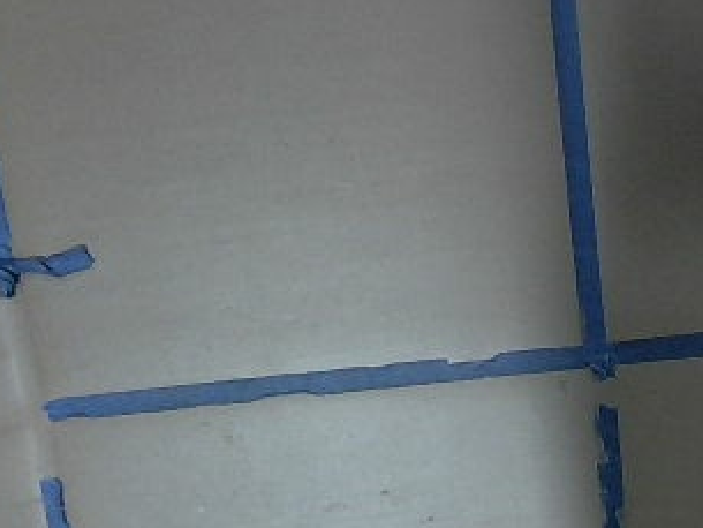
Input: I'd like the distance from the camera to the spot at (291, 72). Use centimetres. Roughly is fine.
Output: 44 cm
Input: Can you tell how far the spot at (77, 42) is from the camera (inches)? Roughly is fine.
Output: 18 in
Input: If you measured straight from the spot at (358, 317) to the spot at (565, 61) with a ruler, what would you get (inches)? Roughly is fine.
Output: 5 in
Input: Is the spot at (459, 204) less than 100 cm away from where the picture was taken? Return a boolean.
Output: True
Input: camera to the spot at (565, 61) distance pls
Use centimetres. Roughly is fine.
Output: 42 cm
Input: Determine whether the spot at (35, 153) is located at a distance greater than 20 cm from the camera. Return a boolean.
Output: True
